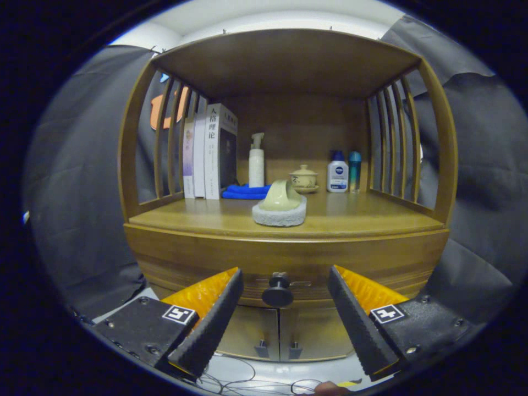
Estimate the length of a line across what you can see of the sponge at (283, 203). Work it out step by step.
Actual size ≈ 6.4 cm
Endpoints: (259, 202), (306, 204)
Size in pixels = √((306 − 259)² + (204 − 202)²) = 47 px
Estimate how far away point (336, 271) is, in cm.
13.3
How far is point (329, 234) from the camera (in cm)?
19.9
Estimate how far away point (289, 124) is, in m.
0.499
